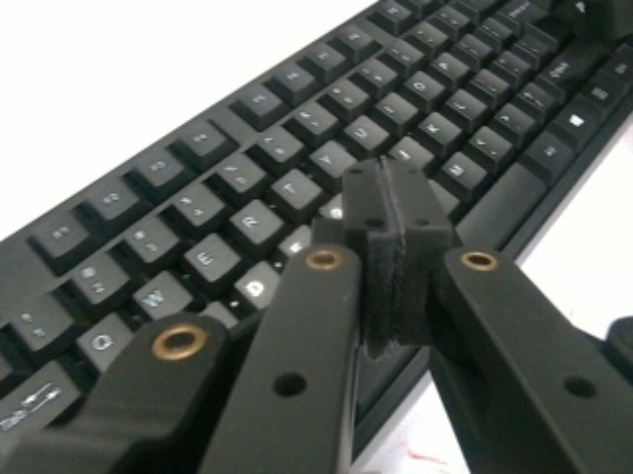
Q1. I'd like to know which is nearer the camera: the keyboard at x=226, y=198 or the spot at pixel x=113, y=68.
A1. That would be the keyboard at x=226, y=198.

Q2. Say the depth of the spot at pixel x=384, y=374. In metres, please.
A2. Depth: 0.127 metres.

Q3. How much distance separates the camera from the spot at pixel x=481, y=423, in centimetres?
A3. The depth is 6.6 centimetres.

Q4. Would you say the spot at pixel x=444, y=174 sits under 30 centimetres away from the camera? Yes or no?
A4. yes

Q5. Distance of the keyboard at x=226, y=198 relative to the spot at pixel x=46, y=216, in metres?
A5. They're about 0.059 metres apart.

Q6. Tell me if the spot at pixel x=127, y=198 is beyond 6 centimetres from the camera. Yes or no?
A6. yes

